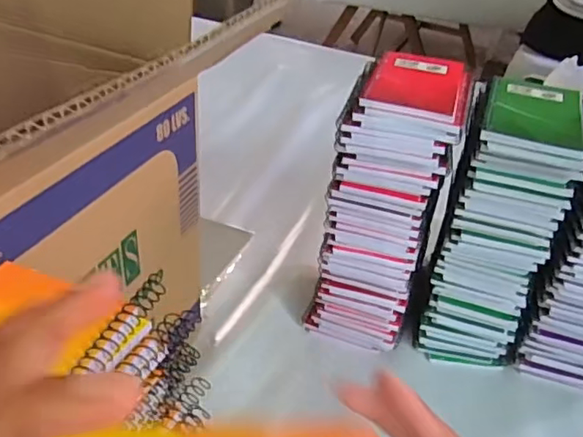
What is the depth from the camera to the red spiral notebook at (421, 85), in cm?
52.0
